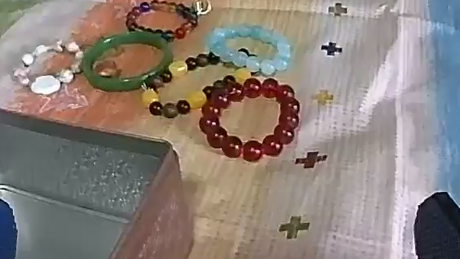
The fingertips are 12 cm off the bed.
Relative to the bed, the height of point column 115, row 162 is 5 cm.
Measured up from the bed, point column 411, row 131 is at 0 cm.
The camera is 23 cm above the bed.
